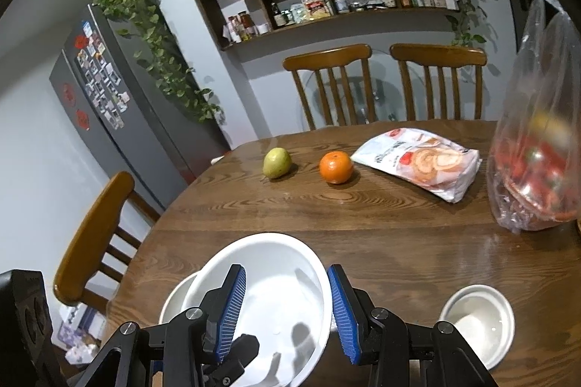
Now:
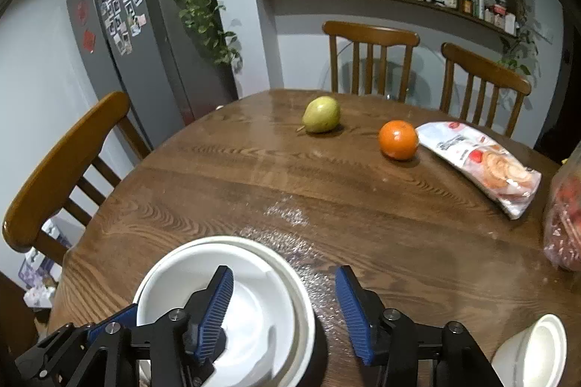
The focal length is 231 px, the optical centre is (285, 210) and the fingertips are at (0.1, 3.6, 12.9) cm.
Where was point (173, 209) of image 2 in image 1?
[183, 258]
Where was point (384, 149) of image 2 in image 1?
[324, 179]
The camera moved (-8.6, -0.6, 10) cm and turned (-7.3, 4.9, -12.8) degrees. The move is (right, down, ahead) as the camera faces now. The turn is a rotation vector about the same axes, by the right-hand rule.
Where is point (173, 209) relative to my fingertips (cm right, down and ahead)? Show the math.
Same point in image 1: (183, 258)
Lens distortion: too large to triangulate
Depth ≈ 28.6 cm
Right of the camera ≈ -15.1 cm
Down from the camera ≈ -0.1 cm
From the fingertips = (right, down, depth) − fingertips = (-15.1, -0.1, 28.6) − (0.1, 3.6, 12.9) = (-15.2, -3.7, 15.7) cm
Is that point where the fingertips would close? no
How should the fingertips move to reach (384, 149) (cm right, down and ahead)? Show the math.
Same point in image 1: (324, 179)
Lens distortion: too large to triangulate
Depth ≈ 29.5 cm
Right of the camera ≈ 13.9 cm
Down from the camera ≈ -8.6 cm
From the fingertips = (right, down, depth) − fingertips = (13.9, -8.6, 29.5) − (0.1, 3.6, 12.9) = (13.8, -12.2, 16.6) cm
Is that point where the fingertips would close? no
